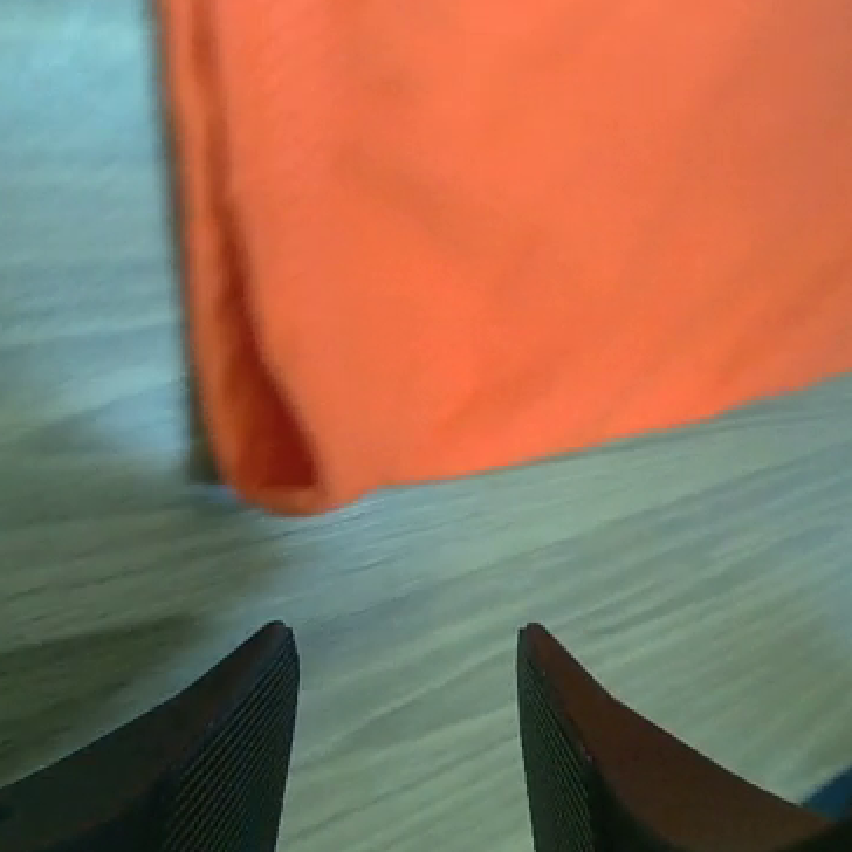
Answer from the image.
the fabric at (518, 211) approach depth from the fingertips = 7.6 cm
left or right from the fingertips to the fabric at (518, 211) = Right
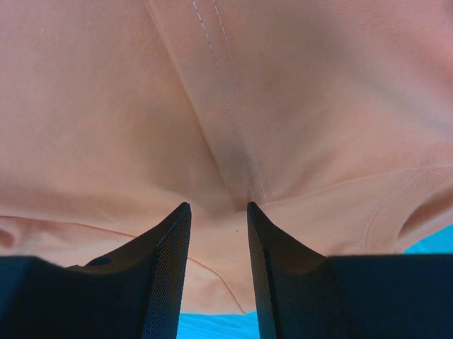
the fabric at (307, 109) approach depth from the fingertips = 1.9 cm
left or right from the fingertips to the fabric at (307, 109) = Right
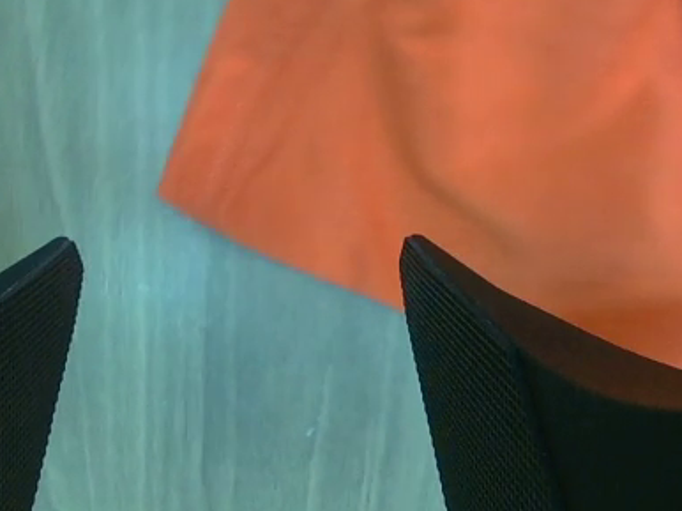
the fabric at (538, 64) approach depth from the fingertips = 5.5 cm
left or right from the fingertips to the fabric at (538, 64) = Right
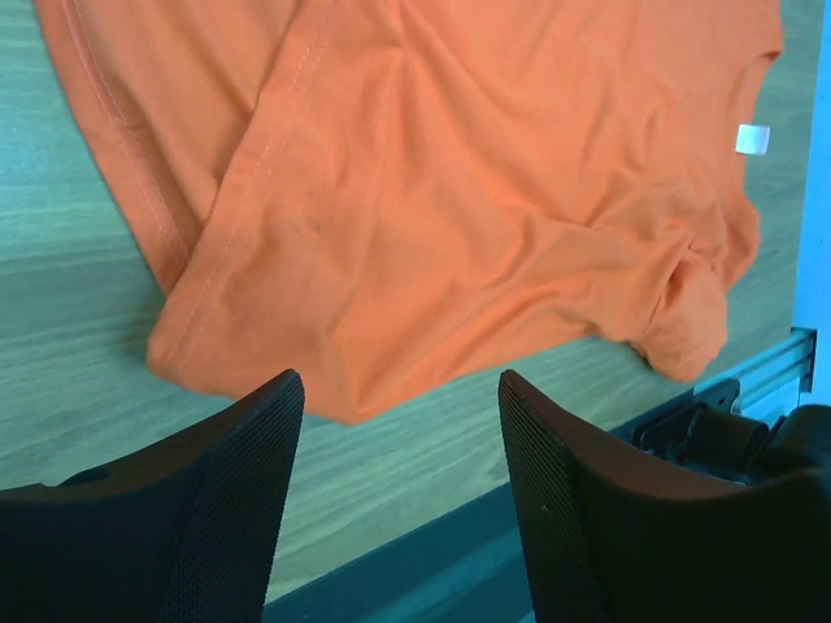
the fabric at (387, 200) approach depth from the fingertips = 14.4 cm
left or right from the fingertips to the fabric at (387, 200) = Left
